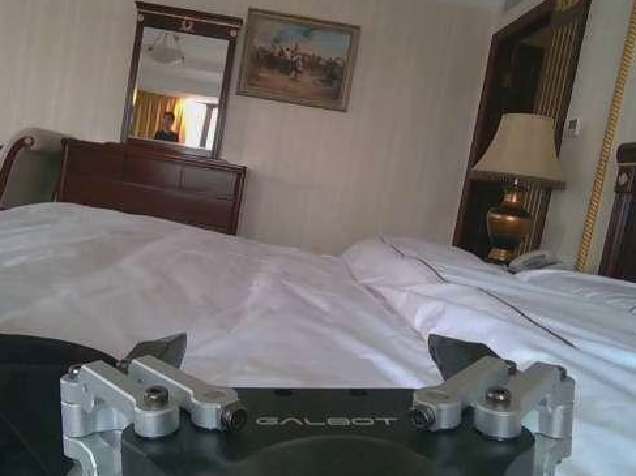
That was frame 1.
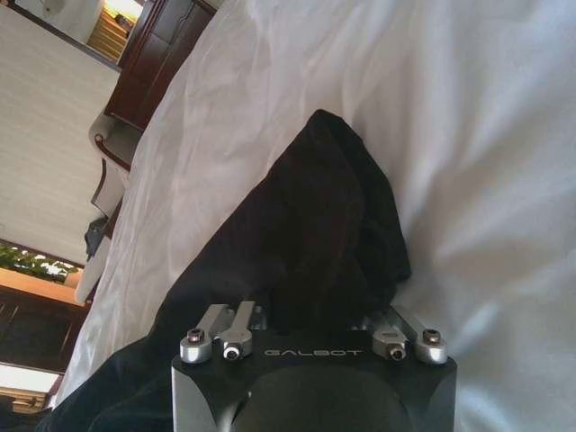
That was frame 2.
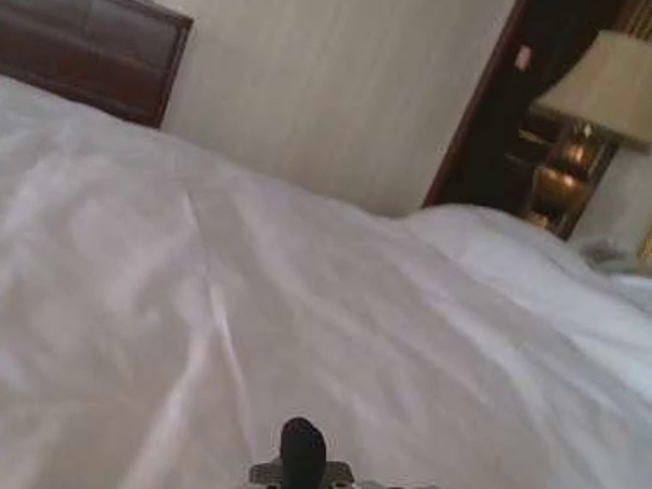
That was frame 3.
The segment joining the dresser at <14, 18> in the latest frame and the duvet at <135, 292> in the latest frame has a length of 2.43 m.
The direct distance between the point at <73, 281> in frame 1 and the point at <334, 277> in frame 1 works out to 0.57 m.
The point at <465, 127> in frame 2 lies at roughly 0.16 m from the camera.
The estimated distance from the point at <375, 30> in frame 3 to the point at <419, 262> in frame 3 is 2.61 m.
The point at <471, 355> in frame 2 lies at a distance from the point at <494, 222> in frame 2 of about 0.05 m.
